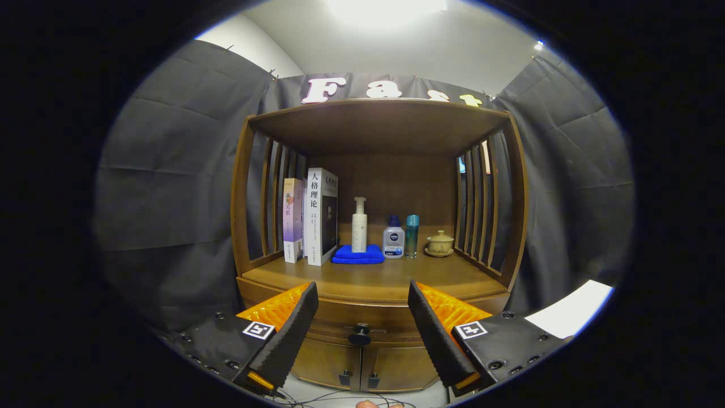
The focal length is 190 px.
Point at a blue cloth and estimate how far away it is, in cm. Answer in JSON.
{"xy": [346, 256], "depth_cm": 46.5}
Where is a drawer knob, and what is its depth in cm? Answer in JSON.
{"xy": [358, 338], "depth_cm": 24.1}
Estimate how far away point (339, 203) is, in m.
0.643
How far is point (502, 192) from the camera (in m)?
0.931
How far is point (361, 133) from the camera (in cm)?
42.8
